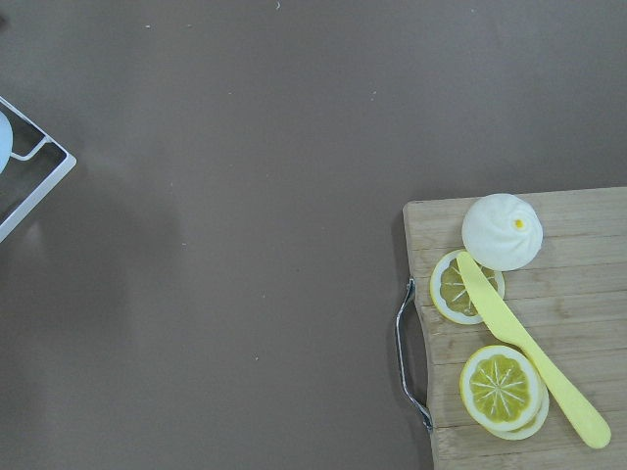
viewer distance to the spot at pixel (17, 430):
0.338 m
the spot at pixel (323, 436) camera depth:
0.344 m
estimated 3D distance, the spot at pixel (261, 326) to the spot at pixel (612, 218):
0.301 m
the spot at pixel (156, 178) to the spot at pixel (101, 59) straight line:
0.124 m
